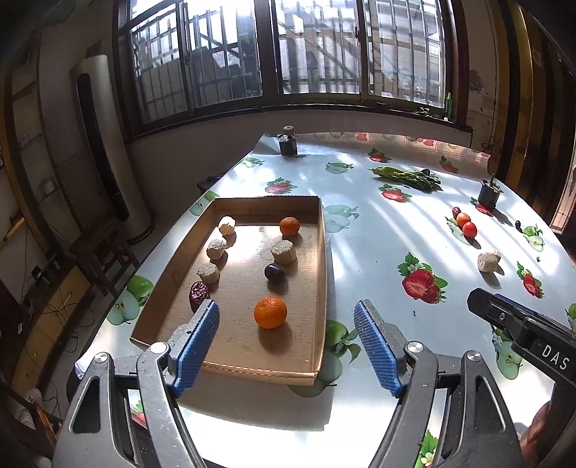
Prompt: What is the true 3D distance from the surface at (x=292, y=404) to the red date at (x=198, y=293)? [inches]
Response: 6.4

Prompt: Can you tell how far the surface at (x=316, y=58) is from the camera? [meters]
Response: 1.041

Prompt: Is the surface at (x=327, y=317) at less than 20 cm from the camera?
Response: No

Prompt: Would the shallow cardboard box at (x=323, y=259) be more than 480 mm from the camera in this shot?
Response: No

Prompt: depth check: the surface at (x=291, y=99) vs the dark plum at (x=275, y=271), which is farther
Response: surface at (x=291, y=99)

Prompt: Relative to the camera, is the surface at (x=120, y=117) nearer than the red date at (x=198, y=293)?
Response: No

